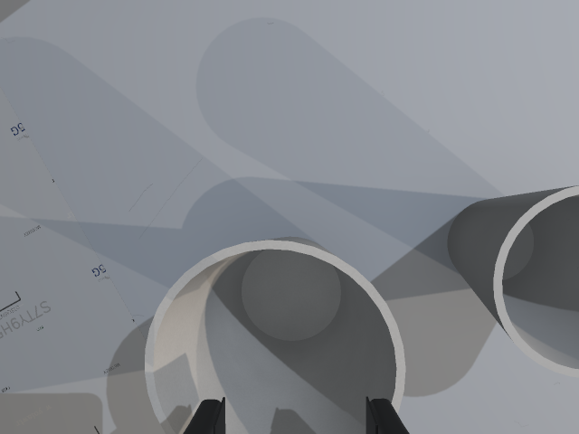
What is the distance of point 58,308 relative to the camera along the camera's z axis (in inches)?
11.21

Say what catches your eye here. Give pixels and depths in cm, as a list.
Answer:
- cup (273, 342): 27.0 cm

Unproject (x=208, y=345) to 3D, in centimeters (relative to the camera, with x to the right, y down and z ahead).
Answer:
(-3.6, 5.7, 21.6)

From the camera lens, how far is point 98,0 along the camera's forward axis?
26.8cm

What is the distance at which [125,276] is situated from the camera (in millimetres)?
281

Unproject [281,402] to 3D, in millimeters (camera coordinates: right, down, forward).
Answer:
(-3, 82, 215)

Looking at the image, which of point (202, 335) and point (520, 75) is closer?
point (202, 335)

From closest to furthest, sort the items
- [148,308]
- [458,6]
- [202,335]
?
1. [202,335]
2. [458,6]
3. [148,308]

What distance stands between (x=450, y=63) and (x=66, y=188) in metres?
0.224

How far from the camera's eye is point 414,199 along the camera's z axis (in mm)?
268

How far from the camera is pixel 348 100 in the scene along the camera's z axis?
10.44 inches

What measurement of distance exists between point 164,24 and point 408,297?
20.2 cm

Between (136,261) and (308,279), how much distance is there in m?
0.100

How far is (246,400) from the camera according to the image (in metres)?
0.211

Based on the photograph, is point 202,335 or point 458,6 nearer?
point 202,335

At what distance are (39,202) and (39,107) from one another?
5.4 cm

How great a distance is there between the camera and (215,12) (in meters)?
0.265

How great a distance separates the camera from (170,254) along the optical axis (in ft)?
0.913
